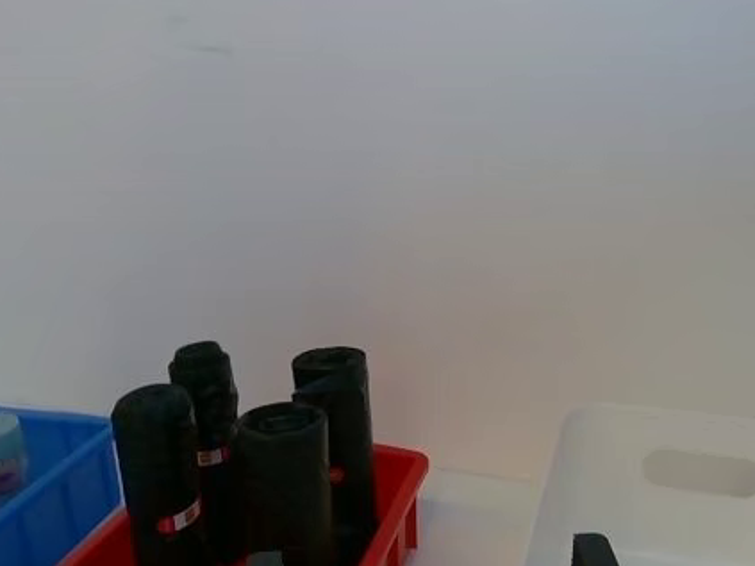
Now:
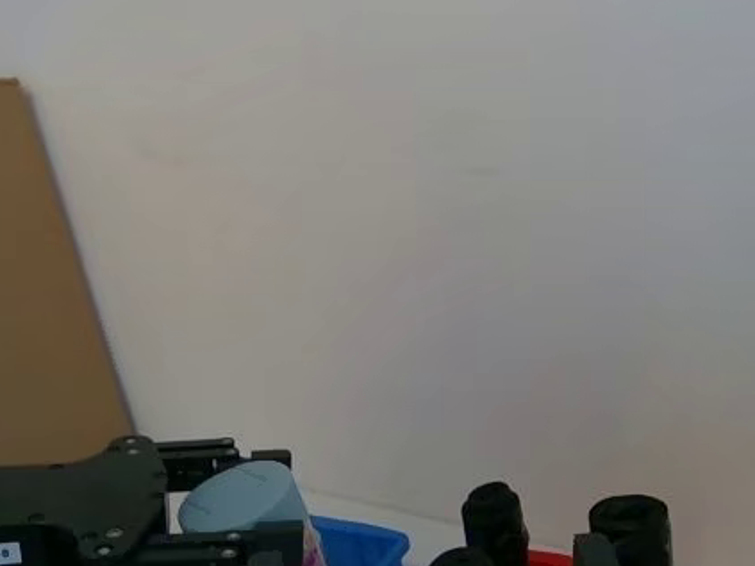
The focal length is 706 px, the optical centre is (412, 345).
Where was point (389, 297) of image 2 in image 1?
[116, 179]
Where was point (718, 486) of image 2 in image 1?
[425, 370]
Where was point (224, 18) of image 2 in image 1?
out of view
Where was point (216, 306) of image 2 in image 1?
out of view
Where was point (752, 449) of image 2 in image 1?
[454, 332]
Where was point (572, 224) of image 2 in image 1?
[301, 108]
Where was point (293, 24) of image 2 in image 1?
out of view
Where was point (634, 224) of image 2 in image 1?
[358, 111]
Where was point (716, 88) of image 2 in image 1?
out of view
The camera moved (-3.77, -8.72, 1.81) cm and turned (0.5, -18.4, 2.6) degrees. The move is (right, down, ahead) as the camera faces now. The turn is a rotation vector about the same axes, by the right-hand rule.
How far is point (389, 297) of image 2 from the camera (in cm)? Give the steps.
Match in image 1: (116, 179)
Lens distortion: small
Without the rotation = (116, 179) rotated by (-0.5, 18.4, -2.6) degrees = (352, 206)
Disparity in y = 206 − 297 = -91 px
Pixels from centre = 206 − 345 = -139 px
Depth = (focal length × move down − pixels from centre × move ahead) / disparity = (706 × (-8.72) − (-139) × 1.81) / (-91) = (-6156.32 − (-251.59)) / (-91) = -5904.73 / (-91) = 64.9 cm
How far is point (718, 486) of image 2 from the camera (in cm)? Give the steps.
Match in image 1: (425, 370)
Lens distortion: small
Without the rotation = (425, 370) rotated by (-0.5, 18.4, -2.6) degrees = (663, 372)
Disparity in y = 372 − 486 = -114 px
Pixels from centre = 372 − 345 = 27 px
Depth = (focal length × move down − pixels from centre × move ahead) / disparity = (706 × (-8.72) − 27 × 1.81) / (-114) = (-6156.32 − 48.87) / (-114) = -6205.19 / (-114) = 54.4 cm
